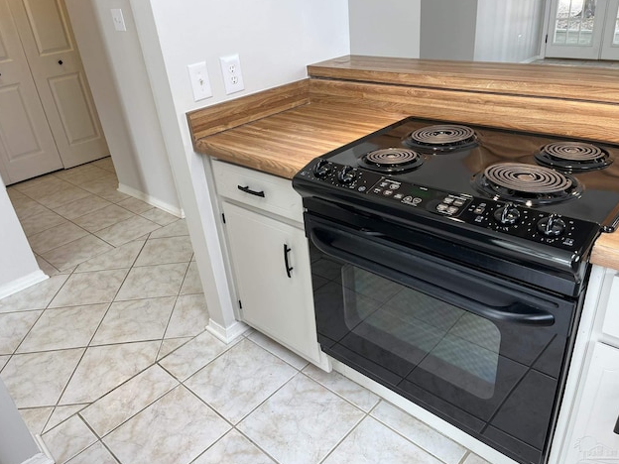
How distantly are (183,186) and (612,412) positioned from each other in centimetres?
150

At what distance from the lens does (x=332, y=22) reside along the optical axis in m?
2.08

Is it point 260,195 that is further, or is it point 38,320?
point 38,320

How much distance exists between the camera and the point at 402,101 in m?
1.80

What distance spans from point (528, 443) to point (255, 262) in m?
1.05

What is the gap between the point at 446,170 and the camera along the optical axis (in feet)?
4.24

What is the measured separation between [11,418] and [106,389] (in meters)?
0.45

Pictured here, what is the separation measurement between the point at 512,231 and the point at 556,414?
0.51m

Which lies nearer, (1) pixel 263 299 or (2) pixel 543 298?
(2) pixel 543 298

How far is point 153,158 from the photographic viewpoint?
10.7 ft

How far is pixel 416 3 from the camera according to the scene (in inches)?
117

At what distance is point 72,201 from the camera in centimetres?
371

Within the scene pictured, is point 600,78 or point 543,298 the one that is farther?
point 600,78

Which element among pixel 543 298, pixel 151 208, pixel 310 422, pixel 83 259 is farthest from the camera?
pixel 151 208

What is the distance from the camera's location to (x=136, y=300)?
2.45 m

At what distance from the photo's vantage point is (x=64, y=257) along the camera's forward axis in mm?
2928

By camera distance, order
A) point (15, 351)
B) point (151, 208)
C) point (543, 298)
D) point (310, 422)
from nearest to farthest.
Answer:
point (543, 298) → point (310, 422) → point (15, 351) → point (151, 208)

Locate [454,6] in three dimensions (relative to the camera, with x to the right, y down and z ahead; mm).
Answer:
(1365, -2121, 4553)

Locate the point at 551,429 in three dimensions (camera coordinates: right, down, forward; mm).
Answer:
(589, 482, 1182)

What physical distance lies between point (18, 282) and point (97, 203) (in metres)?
1.09

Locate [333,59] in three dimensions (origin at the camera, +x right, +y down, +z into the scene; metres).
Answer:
(0.11, -0.75, 2.12)

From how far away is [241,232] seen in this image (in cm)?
181

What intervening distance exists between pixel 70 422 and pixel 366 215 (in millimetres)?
1356
